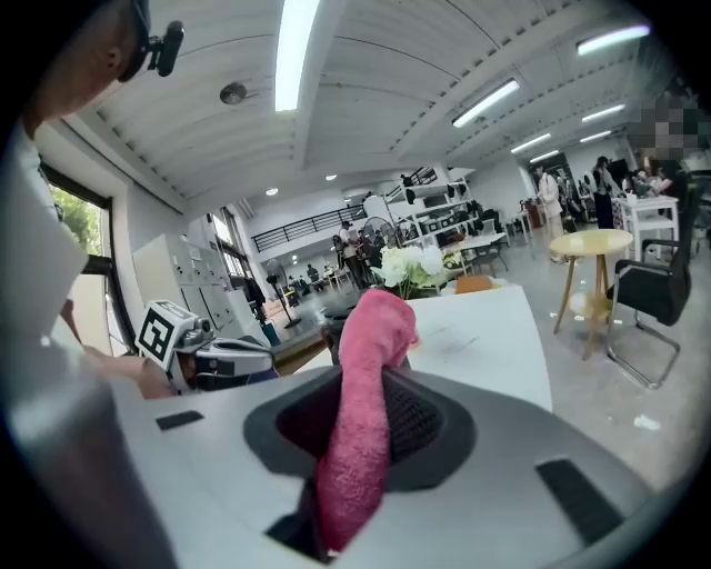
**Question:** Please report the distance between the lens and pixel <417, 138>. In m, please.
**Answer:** 2.39

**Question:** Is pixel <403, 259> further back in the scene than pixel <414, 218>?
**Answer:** No

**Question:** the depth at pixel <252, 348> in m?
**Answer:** 0.21

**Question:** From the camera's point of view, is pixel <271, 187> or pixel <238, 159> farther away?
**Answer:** pixel <271, 187>

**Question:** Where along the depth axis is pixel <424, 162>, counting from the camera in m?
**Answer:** 3.43

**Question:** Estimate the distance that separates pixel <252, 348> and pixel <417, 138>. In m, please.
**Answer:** 3.63

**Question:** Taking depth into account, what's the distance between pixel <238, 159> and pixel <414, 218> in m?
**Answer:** 2.75

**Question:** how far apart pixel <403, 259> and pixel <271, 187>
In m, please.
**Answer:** 2.91

